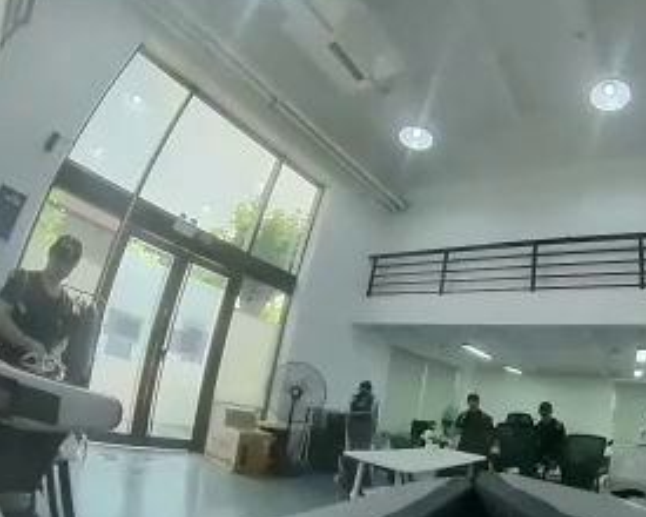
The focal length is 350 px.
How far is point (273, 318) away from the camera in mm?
5569

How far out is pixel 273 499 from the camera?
126.37 inches

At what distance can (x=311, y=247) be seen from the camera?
19.405 ft

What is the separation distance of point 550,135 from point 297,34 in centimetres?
412.5

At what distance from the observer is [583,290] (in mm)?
3495

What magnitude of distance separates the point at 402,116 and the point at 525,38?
2.450 m

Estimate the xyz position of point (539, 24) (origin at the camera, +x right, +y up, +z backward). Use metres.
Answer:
(2.546, 3.301, -3.758)

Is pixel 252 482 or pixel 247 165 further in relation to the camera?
pixel 247 165

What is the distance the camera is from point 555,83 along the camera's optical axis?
14.318 ft

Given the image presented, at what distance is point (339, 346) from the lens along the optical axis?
593.0 centimetres

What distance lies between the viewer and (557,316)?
3.645 meters

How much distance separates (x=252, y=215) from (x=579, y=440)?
5205 mm

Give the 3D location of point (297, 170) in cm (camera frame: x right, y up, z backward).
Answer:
(-44.4, 140.1, -598.1)

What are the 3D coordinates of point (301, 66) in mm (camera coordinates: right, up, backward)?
(-453, 2762, -5198)

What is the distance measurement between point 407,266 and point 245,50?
4134 millimetres

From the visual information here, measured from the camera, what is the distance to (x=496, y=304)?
14.325 feet

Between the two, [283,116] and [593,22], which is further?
[283,116]

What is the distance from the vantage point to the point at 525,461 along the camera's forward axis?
2.893 meters

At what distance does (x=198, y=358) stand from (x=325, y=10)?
14.836 ft

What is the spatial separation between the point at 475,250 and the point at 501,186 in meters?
1.244
